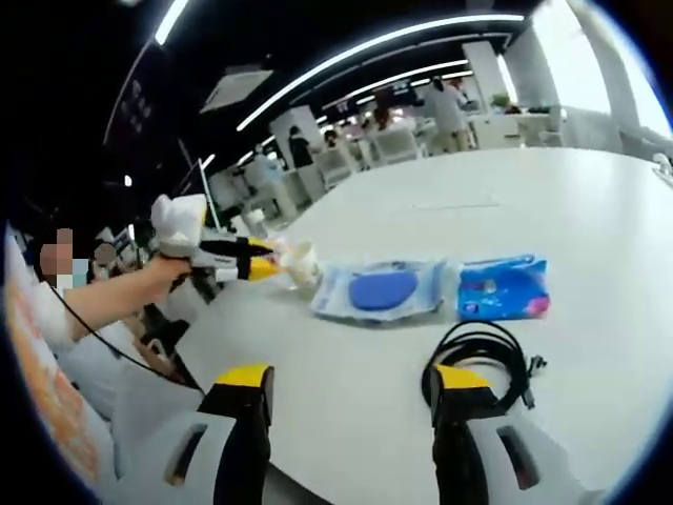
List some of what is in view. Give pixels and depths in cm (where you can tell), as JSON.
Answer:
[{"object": "cable", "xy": [482, 352]}, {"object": "cup", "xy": [297, 263], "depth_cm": 38.5}]

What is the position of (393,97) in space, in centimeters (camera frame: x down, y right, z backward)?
(-238.1, 67.8, -250.8)

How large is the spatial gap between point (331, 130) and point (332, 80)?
2.261 meters

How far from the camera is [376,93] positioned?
2581 mm

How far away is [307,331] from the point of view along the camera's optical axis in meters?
0.334

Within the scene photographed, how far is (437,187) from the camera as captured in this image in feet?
1.963

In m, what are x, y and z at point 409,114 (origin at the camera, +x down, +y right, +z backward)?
(-2.167, 0.917, -2.632)

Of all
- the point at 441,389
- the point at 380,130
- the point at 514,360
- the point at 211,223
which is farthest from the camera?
the point at 380,130

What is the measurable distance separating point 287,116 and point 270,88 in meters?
0.882

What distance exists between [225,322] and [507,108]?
3903 millimetres

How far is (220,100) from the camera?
219.7 cm

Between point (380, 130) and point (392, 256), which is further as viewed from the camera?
point (380, 130)

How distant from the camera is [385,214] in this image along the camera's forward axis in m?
0.581

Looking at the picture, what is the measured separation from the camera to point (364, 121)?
10.103 feet

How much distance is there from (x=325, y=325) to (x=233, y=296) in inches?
13.91

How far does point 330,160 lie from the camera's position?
8.995 ft

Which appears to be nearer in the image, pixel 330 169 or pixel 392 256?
pixel 392 256

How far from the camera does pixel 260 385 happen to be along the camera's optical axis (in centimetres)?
8.3
